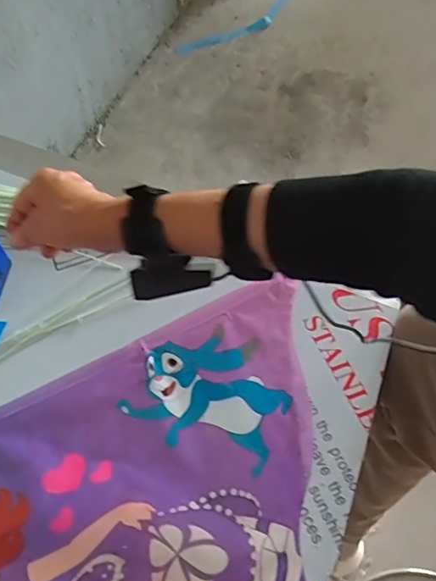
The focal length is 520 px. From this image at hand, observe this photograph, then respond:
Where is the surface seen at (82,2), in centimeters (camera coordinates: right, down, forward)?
(-30.7, -65.5, 115.5)

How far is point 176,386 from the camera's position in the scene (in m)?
0.542

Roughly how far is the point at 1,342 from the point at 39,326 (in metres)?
0.043

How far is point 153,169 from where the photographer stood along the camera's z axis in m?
1.297

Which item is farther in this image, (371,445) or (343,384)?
(371,445)

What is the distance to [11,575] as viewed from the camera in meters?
0.447

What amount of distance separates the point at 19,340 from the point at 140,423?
0.537 feet

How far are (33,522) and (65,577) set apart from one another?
5.5 centimetres

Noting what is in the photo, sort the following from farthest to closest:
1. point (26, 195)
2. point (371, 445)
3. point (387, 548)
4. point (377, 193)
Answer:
point (387, 548) → point (371, 445) → point (26, 195) → point (377, 193)

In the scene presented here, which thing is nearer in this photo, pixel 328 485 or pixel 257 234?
pixel 257 234

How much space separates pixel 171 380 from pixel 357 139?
1.074 meters

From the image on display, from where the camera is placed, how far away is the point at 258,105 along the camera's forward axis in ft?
4.694

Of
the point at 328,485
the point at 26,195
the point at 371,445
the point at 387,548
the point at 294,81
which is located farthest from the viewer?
the point at 294,81

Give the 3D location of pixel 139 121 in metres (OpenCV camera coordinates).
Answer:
(-0.216, -0.466, 1.412)

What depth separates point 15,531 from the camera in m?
0.464

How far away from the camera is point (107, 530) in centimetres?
46.7

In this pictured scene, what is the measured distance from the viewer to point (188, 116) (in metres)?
1.426

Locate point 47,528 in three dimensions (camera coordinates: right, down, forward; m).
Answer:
(-0.154, 0.215, 0.465)

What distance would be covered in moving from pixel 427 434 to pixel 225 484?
223mm

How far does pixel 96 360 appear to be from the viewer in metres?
0.559

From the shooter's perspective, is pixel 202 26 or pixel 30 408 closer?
pixel 30 408

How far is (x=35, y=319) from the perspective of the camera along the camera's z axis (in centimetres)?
57.2

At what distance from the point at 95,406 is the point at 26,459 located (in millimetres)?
80
